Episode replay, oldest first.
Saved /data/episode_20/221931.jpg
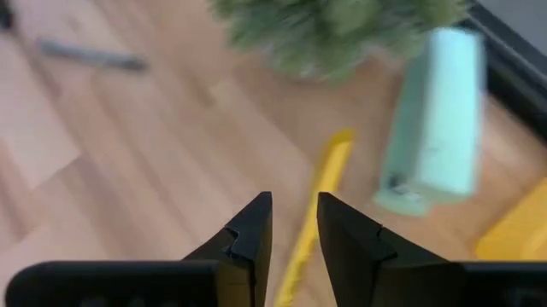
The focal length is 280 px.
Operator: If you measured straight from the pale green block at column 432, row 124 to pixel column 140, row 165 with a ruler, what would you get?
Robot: 17.9 centimetres
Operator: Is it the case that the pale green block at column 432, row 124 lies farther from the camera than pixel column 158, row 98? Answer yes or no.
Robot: No
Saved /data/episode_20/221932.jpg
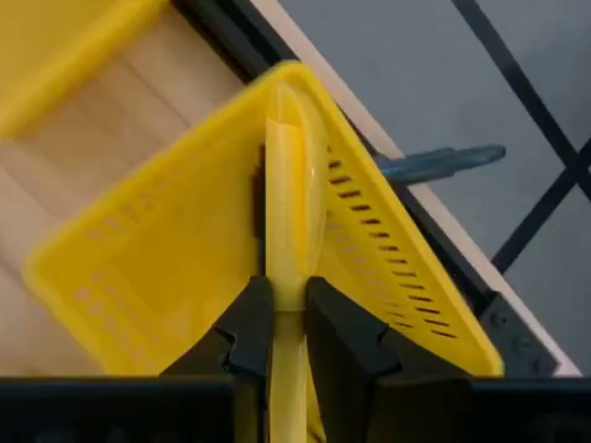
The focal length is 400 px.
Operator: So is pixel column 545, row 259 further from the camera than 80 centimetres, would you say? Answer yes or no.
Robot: Yes
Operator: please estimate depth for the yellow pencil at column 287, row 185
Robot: 11.0 centimetres
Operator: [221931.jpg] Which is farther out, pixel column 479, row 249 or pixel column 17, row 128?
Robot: Pixel column 17, row 128
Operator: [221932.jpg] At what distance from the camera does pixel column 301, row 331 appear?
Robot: 10.5 centimetres
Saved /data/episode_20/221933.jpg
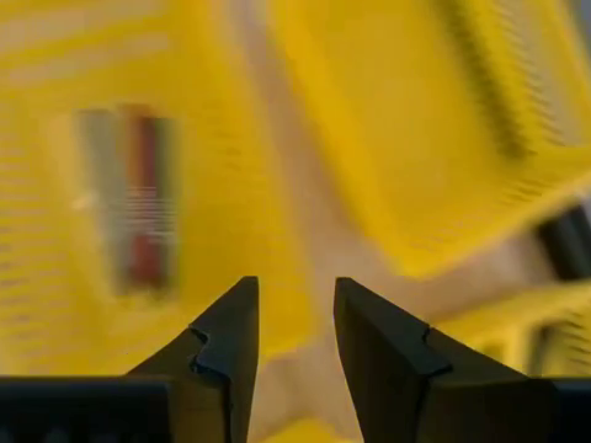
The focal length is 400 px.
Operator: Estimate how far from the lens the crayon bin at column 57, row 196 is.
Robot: 18.0 centimetres
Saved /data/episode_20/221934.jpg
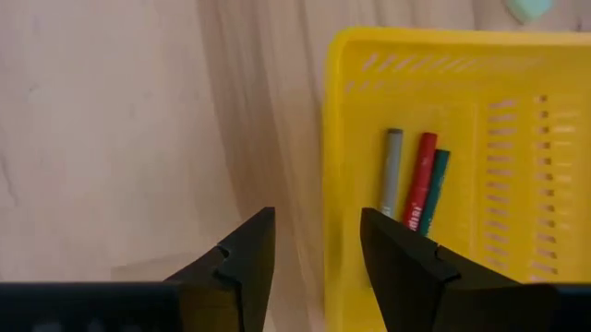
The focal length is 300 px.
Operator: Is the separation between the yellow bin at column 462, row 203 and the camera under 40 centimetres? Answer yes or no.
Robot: Yes
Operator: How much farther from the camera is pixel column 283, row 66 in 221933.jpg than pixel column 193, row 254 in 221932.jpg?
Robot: 3.0 centimetres
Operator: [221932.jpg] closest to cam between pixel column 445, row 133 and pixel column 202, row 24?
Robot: Pixel column 202, row 24
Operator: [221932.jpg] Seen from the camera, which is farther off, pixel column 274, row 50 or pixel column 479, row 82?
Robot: Pixel column 479, row 82
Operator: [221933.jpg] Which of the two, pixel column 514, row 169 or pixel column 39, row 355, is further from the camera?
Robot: Pixel column 514, row 169
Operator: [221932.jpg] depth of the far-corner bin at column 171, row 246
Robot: 17.2 centimetres
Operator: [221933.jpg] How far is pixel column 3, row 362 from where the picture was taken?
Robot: 17.6 centimetres
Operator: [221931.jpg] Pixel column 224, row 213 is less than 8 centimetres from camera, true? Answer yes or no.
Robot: No
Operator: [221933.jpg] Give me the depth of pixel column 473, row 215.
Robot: 19.1 centimetres
